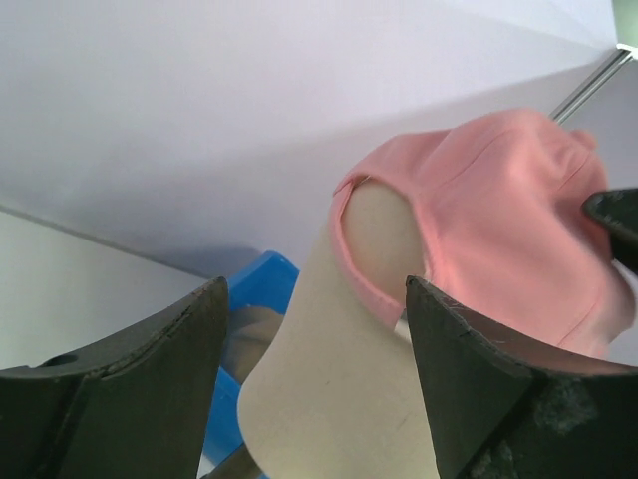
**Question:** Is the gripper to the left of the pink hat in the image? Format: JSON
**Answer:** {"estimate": true}

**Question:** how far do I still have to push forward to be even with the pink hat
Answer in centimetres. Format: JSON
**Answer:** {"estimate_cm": 5.6}

